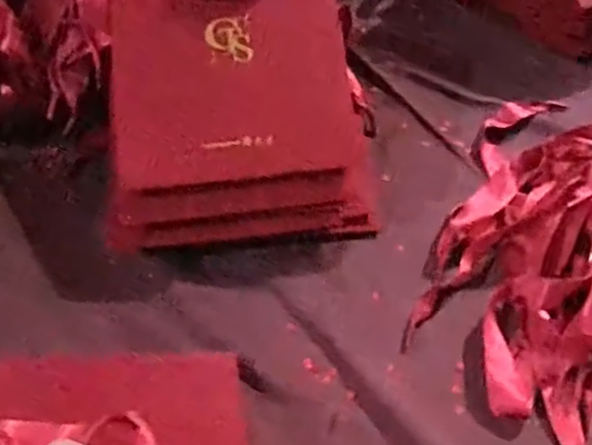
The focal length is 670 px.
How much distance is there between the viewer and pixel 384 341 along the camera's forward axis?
0.396 metres

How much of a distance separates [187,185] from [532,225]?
21.8 cm

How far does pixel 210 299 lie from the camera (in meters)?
0.407

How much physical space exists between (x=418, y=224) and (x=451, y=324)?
7.8cm

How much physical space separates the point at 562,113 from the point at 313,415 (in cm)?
30.1

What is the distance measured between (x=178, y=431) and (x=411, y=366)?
134 millimetres

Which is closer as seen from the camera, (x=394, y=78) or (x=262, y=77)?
(x=262, y=77)

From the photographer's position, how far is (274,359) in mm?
381

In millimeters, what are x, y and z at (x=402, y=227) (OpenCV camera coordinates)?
(72, 4, 443)

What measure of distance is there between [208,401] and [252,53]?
20.7 cm

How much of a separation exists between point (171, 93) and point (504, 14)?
324 millimetres

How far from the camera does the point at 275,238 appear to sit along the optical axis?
0.434 meters

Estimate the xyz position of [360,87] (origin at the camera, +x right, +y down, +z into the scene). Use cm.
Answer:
(4.9, -10.2, 50.1)

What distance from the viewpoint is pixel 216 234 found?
42.0cm

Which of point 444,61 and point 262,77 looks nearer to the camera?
point 262,77

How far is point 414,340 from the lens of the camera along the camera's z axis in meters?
0.394

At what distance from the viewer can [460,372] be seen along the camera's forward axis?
38.2 centimetres

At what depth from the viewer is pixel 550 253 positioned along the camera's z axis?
1.300ft

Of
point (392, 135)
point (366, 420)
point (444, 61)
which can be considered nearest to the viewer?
point (366, 420)

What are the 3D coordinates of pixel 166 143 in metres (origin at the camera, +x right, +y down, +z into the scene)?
(-0.076, -0.046, 0.399)

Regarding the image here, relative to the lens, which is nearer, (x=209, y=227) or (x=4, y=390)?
(x=4, y=390)

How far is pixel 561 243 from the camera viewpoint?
396 mm

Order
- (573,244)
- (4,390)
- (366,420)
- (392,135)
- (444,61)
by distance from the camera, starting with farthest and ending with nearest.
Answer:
(444,61), (392,135), (573,244), (366,420), (4,390)
